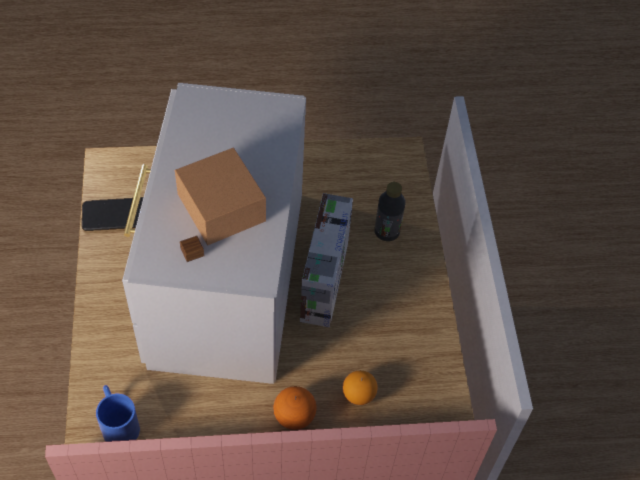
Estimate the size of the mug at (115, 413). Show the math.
True span ≈ 10.1 cm
Edge pixels: (107, 385), (123, 440)
Apparent span = √((123 − 107)² + (440 − 385)²) = 57 px
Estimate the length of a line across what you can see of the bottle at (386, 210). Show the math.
True span ≈ 5.4 cm
Edge pixels: (377, 209), (403, 213)
Apparent span = √((403 − 377)² + (213 − 209)²) = 26 px
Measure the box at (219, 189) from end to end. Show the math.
True span ≈ 13.7 cm
Edge pixels: (206, 158), (237, 232)
Apparent span = √((237 − 206)² + (232 − 158)²) = 80 px
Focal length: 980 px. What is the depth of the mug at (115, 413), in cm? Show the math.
Distance from the camera = focal length × true span / apparent span = 980 × 10.1 / 57 = 173.6 cm
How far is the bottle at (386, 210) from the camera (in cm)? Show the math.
Distance from the camera = focal length × true span / apparent span = 980 × 5.4 / 26 = 203.5 cm
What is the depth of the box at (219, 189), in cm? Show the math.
Distance from the camera = focal length × true span / apparent span = 980 × 13.7 / 80 = 167.8 cm
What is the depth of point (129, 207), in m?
2.040
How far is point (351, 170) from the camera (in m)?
2.131
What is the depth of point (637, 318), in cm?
283.2
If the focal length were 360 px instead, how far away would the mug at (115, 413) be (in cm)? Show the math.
Distance from the camera = focal length × true span / apparent span = 360 × 10.1 / 57 = 63.8 cm
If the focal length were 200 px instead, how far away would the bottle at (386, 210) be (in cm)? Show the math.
Distance from the camera = focal length × true span / apparent span = 200 × 5.4 / 26 = 41.5 cm
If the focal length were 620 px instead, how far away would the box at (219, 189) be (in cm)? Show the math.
Distance from the camera = focal length × true span / apparent span = 620 × 13.7 / 80 = 106.2 cm
